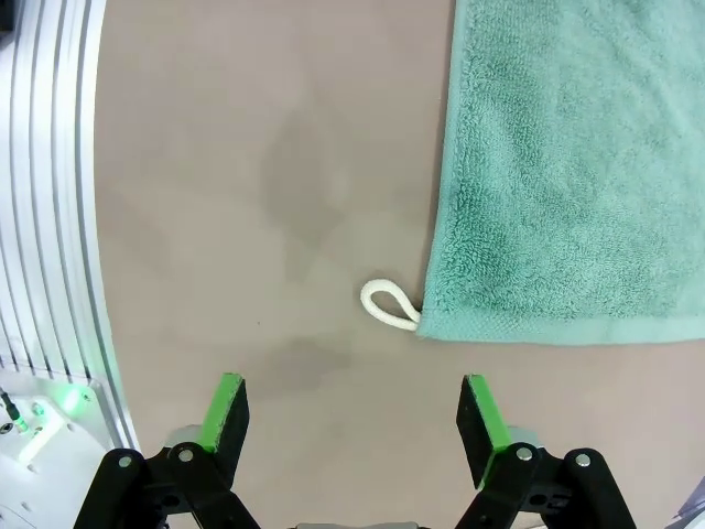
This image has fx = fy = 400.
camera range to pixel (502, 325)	0.195 metres
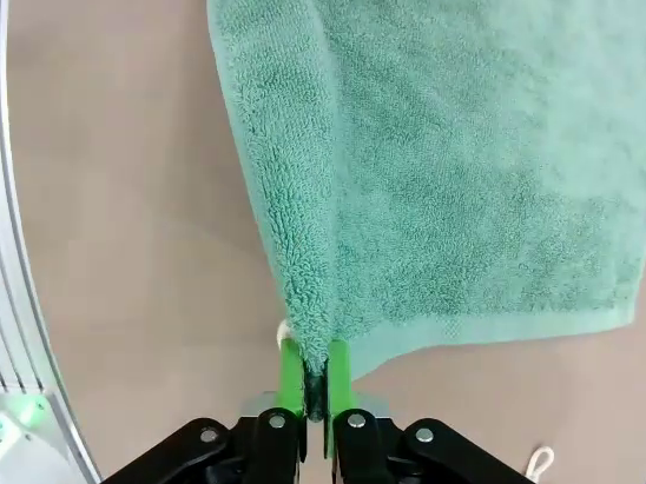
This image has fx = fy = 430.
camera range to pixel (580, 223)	0.226 metres
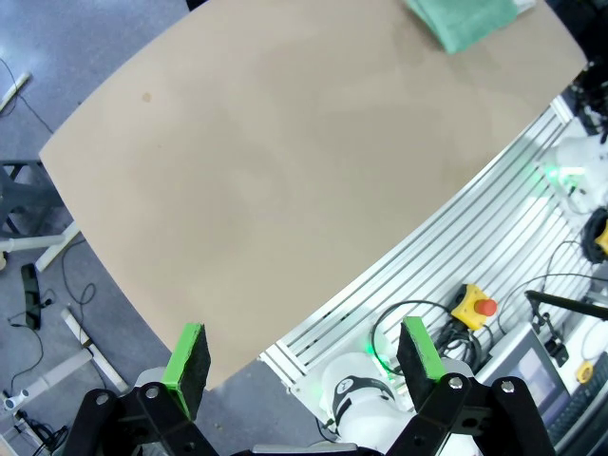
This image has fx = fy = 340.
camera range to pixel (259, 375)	1.489 metres
